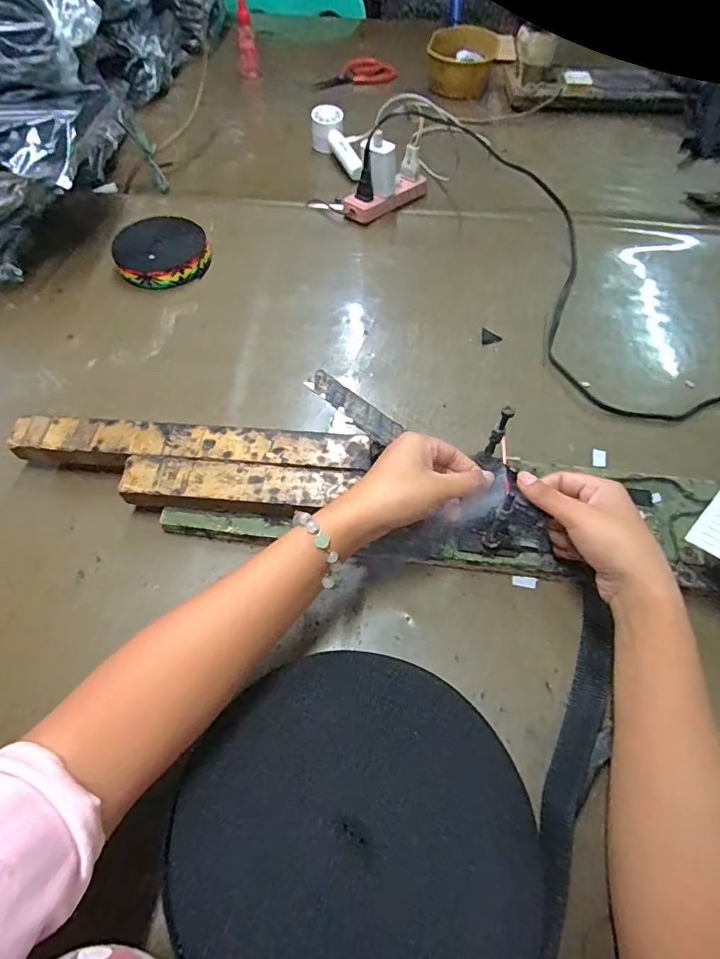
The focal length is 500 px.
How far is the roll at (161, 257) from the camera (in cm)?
64.7
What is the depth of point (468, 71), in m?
0.927
